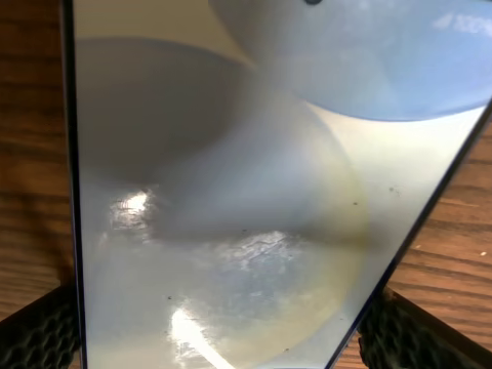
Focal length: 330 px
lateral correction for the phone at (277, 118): right
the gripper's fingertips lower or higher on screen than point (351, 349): higher
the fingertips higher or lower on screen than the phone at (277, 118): lower
